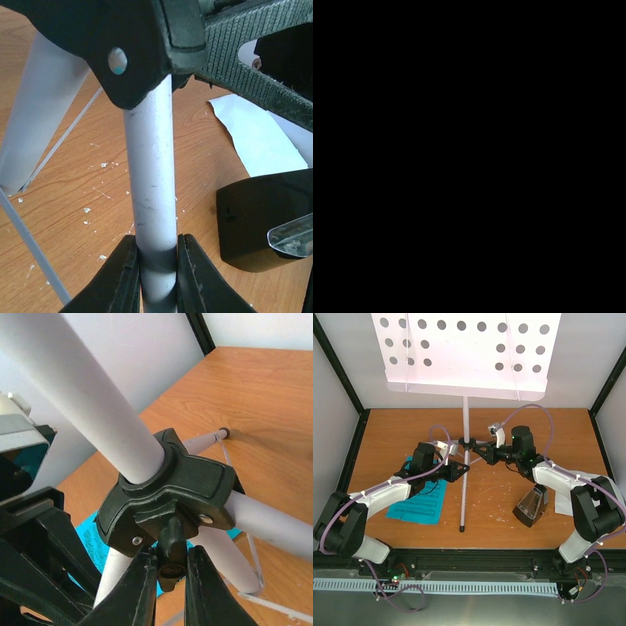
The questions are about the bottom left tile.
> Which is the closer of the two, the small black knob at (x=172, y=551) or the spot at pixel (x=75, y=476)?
Looks like the small black knob at (x=172, y=551).
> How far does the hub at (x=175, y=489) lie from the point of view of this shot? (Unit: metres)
It's about 0.097 m away.
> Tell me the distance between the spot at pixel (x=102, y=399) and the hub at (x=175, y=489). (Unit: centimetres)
Roughly 4.2 cm in a straight line.
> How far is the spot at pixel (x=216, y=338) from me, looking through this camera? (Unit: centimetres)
Approximately 66.9 cm.
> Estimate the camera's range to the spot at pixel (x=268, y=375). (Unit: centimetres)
Roughly 46.5 cm from the viewpoint.
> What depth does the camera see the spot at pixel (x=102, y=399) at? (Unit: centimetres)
Its depth is about 8.4 cm.
